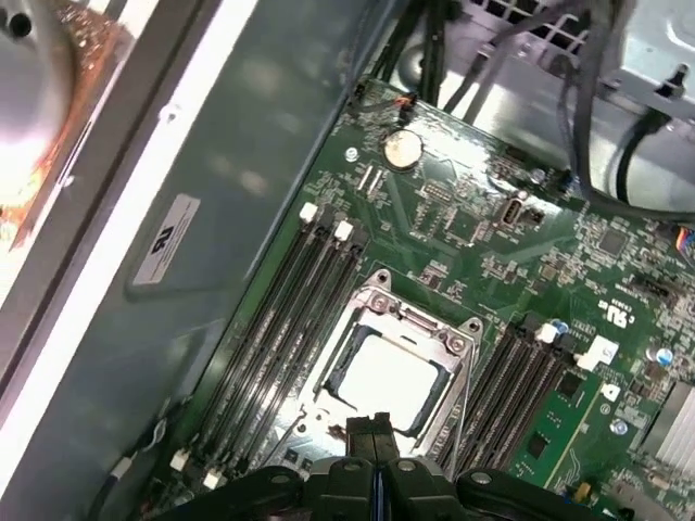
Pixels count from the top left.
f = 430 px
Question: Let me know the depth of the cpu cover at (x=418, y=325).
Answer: 0.228 m

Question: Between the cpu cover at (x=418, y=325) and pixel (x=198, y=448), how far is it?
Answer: 0.137 m

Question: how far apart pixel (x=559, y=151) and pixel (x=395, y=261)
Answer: 0.114 m

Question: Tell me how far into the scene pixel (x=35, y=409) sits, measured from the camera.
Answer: 0.091 m

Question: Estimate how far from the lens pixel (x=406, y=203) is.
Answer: 0.235 m

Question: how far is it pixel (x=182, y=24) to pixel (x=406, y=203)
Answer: 0.162 m

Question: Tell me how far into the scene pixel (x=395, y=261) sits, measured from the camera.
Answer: 0.235 m

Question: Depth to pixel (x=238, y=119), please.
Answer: 0.131 m

